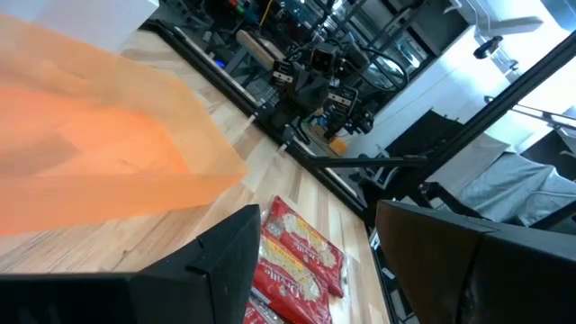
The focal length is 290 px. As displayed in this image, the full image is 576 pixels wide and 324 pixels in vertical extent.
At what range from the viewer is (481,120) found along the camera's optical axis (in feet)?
2.38

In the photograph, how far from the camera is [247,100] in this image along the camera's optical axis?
0.83m

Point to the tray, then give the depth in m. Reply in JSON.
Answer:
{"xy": [99, 154], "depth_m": 0.332}

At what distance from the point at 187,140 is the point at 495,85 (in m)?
4.03

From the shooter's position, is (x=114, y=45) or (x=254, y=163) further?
(x=254, y=163)

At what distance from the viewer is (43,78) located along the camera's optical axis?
312 millimetres

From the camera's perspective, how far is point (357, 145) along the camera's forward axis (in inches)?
145.55

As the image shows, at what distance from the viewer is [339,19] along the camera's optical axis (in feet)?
9.92

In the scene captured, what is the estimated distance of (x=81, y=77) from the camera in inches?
13.04

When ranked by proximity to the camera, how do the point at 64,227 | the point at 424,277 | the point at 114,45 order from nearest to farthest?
1. the point at 424,277
2. the point at 64,227
3. the point at 114,45

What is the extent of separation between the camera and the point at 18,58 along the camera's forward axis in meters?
0.28

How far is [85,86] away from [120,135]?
0.227 feet

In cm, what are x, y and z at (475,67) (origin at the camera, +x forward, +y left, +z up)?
(337.4, -216.5, 115.3)

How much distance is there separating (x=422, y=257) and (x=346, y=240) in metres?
0.64

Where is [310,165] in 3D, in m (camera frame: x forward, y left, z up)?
(0.854, -0.057, 0.001)

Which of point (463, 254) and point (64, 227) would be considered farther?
point (64, 227)

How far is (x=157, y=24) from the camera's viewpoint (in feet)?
2.56

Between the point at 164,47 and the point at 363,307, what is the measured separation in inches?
29.67
